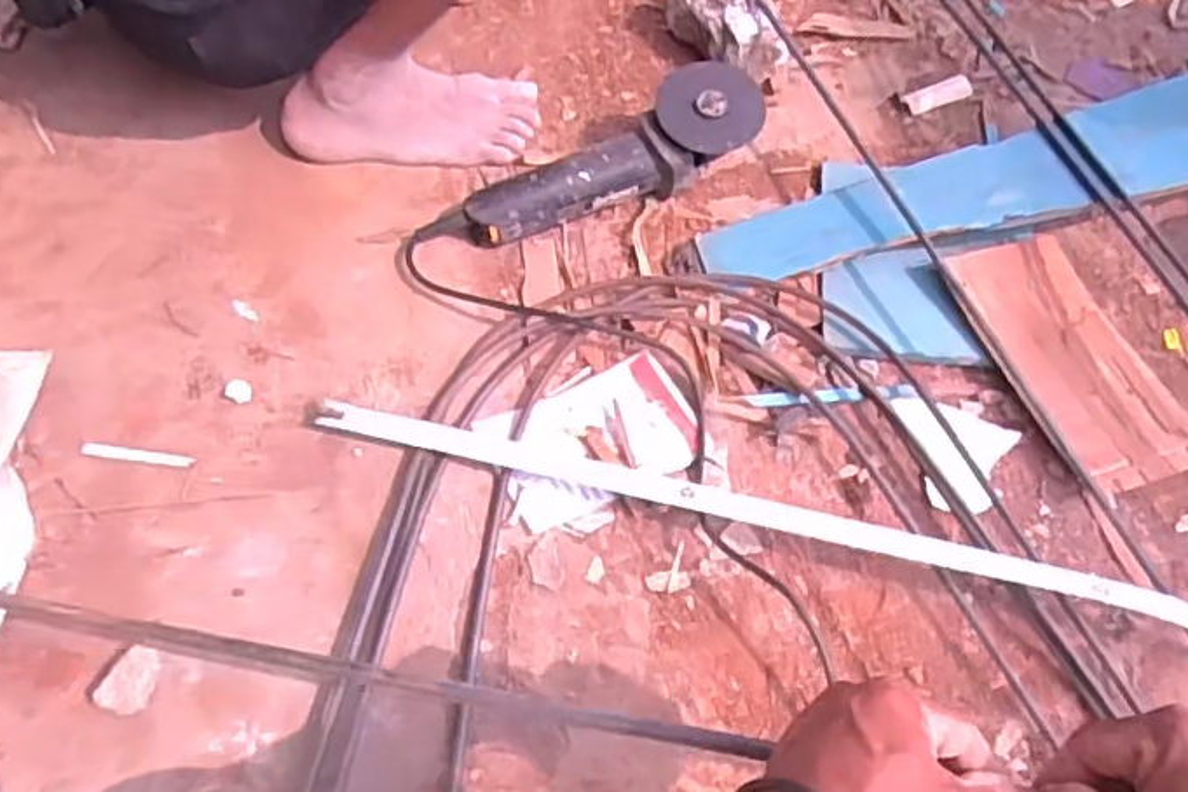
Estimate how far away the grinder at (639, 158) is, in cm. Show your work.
Opposite edges: (485, 247), (755, 81)
Real size ≈ 29.8 cm
Size in pixels = √((755 - 485)² + (247 - 81)²) = 317 px
Focal length ≈ 1000 px
Depth = focal length × real size / size in pixels = 1000 × 29.8 / 317 = 94.0 cm
